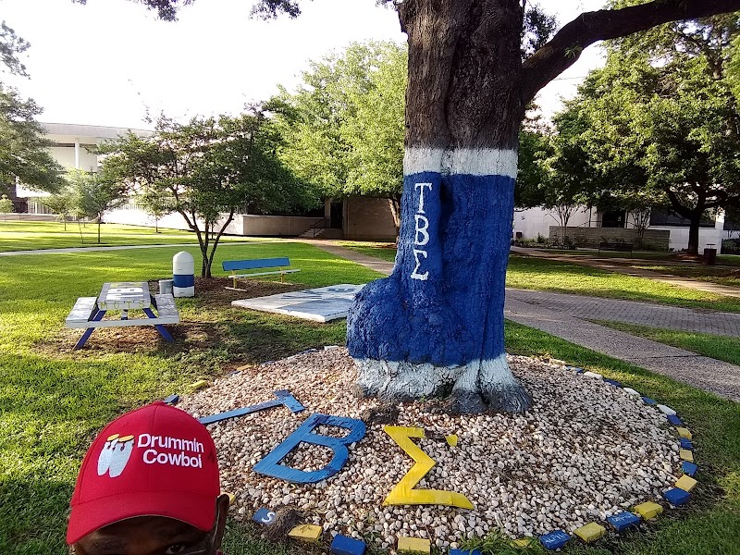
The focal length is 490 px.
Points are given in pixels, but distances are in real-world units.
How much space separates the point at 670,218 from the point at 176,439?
39643mm

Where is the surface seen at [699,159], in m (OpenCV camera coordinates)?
(9.64, -3.45, 14.34)

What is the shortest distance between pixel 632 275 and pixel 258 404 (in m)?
16.2

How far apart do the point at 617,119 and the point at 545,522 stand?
15.9 metres

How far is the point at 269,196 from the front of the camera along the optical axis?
33.8ft

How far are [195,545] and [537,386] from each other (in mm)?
4121

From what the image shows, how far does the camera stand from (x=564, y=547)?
8.52ft

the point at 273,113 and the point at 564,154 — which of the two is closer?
the point at 273,113

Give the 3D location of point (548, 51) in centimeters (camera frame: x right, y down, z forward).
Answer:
(149, -189, 410)

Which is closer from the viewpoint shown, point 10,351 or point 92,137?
point 10,351

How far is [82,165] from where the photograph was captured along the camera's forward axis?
5231 cm

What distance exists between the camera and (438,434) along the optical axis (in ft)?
11.5

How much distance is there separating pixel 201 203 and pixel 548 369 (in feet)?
24.1

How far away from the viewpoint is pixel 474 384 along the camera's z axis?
3922 mm

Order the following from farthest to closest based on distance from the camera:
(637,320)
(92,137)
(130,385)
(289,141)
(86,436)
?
(92,137)
(289,141)
(637,320)
(130,385)
(86,436)

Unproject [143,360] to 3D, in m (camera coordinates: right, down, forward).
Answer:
(-2.67, 0.98, 5.79)

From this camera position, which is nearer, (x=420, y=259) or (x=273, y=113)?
(x=420, y=259)

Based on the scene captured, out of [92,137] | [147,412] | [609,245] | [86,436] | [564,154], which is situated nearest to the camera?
[147,412]

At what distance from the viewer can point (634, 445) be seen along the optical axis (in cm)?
367

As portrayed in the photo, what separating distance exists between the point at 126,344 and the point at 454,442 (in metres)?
4.93

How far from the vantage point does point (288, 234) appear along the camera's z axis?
1406 inches

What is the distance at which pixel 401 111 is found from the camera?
18.9 metres

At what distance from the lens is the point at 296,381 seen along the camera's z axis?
473 cm
